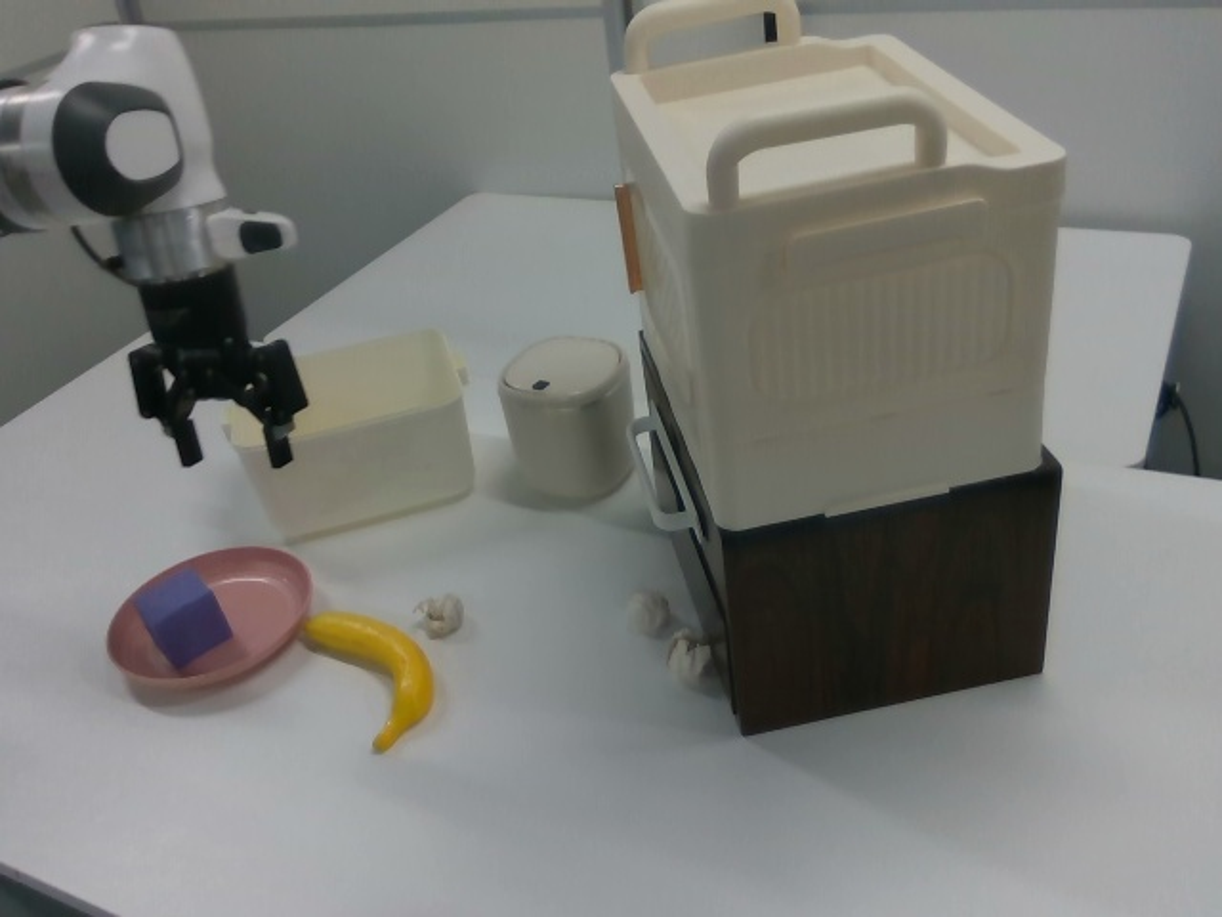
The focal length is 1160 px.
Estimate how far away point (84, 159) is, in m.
0.759
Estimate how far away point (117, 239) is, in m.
0.880
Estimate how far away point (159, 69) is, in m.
0.836
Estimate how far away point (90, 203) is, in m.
0.775
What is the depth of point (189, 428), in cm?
98.9
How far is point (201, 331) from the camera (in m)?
0.902
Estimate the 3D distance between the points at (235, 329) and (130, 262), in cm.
9.1
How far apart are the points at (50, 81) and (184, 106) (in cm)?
9.6
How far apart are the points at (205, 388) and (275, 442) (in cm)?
7.2
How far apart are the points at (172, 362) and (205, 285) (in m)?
0.087
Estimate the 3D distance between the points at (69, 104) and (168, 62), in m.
0.109
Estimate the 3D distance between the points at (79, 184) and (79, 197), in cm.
1.0
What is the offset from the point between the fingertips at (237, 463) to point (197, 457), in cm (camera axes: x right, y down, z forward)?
-4.0, -0.5, 1.8
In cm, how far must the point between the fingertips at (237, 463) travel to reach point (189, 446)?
4.7
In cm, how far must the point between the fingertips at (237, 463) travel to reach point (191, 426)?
5.4
